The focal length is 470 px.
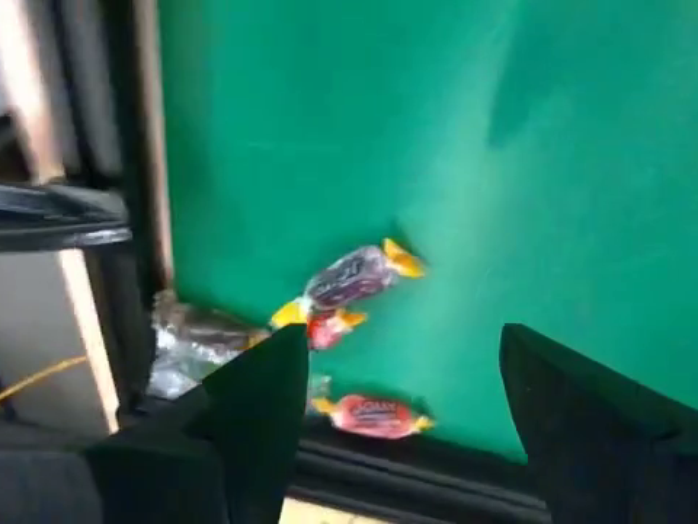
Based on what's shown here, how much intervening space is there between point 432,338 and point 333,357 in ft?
0.141

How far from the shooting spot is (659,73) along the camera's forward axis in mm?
103

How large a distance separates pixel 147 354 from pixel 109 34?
0.125 meters

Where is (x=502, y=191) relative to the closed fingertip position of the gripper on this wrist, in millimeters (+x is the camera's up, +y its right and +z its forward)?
(40, 28, 21)

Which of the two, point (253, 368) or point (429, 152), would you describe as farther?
point (429, 152)

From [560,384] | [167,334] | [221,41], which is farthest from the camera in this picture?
[167,334]

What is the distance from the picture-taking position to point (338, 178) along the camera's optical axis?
13.6cm

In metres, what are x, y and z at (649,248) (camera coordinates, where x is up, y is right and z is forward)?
(0.004, 0.088, 0.134)

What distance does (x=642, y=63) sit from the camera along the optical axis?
102mm

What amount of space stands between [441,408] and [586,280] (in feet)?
0.303

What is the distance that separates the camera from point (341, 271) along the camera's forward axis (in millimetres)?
158

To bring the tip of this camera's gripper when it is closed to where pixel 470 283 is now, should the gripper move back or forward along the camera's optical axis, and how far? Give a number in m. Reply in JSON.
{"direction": "forward", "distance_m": 0.046}

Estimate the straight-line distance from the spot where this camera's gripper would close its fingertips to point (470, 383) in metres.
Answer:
0.095

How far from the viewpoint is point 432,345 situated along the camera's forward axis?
7.04 inches

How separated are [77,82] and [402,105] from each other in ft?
0.281

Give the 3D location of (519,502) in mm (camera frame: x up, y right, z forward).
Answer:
(-124, 88, 236)

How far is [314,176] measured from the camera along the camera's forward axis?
0.137 meters

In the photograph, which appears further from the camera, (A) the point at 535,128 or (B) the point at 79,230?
(B) the point at 79,230

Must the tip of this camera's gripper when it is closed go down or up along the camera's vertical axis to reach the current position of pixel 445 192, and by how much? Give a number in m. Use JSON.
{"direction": "up", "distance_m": 0.040}

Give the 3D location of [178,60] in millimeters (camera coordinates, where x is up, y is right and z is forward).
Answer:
(51, -43, 120)

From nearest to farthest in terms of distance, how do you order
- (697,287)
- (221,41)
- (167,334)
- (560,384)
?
(560,384) < (221,41) < (697,287) < (167,334)

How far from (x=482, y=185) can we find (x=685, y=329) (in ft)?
0.297

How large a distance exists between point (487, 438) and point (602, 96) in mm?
164

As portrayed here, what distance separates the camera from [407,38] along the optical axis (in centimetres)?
10.8

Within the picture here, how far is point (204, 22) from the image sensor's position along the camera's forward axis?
113mm

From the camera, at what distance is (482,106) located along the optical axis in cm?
11.5
